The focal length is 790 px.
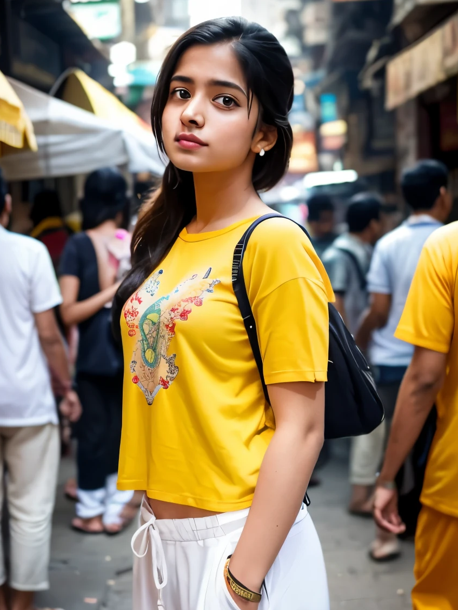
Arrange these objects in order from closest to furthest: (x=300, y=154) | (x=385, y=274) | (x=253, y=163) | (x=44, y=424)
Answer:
(x=253, y=163), (x=44, y=424), (x=385, y=274), (x=300, y=154)

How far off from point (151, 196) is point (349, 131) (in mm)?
14128

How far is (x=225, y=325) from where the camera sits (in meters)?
1.70

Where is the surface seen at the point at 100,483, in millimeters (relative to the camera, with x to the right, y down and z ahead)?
(-865, 1203, 5278)

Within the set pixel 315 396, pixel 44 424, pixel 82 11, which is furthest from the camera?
pixel 82 11

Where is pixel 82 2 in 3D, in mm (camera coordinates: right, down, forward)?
(-2243, -4624, 12301)

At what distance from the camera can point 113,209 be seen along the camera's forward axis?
522cm

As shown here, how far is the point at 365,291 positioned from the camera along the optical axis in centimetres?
599

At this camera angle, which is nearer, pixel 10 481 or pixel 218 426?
pixel 218 426

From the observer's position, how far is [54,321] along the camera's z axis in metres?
4.03

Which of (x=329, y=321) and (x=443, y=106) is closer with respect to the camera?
(x=329, y=321)

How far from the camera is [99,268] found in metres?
5.12

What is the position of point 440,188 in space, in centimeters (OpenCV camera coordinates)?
(123, -67, 459)

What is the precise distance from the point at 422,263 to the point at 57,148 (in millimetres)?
3910

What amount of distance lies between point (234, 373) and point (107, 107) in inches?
297

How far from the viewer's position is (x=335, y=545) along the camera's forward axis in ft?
16.4

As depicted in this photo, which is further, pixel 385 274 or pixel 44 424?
pixel 385 274

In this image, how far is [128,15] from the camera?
16.9 metres

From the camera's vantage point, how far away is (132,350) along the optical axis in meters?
1.88

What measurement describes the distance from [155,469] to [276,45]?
101 centimetres

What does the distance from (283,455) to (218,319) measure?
12.6 inches

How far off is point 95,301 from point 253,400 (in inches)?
136

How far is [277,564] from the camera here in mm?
1715
